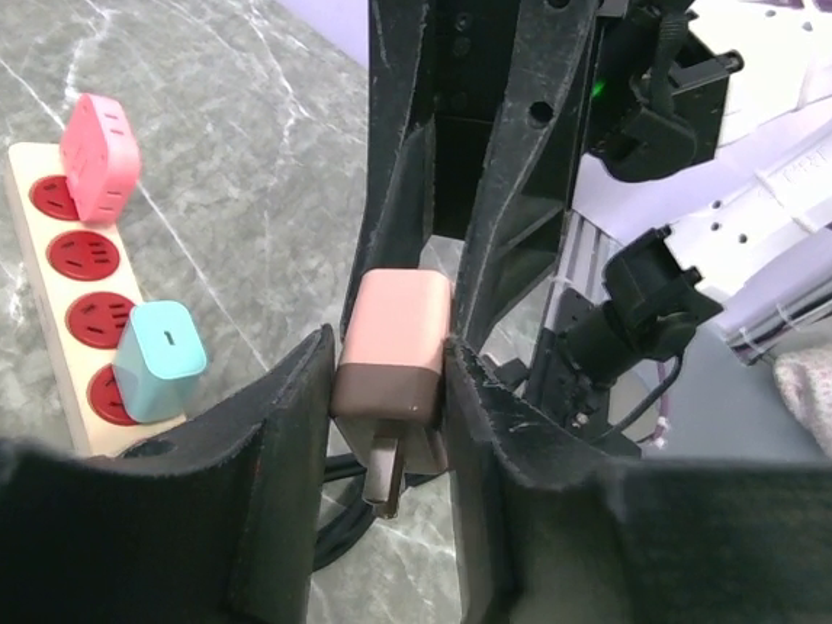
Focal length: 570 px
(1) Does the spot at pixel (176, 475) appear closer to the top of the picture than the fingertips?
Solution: no
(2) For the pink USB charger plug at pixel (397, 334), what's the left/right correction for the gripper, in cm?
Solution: 0.2 right
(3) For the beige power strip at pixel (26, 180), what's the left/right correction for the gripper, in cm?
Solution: 22.4 left
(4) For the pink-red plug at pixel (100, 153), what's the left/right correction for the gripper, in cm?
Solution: 16.5 left
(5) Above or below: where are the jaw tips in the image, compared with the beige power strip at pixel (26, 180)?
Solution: below
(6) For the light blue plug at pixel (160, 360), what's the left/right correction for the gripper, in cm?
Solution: 10.8 left
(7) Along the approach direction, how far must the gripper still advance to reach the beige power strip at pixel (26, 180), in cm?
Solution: 17.1
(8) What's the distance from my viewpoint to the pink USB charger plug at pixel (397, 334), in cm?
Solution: 14.1
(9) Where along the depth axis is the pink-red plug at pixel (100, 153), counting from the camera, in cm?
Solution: 30.4
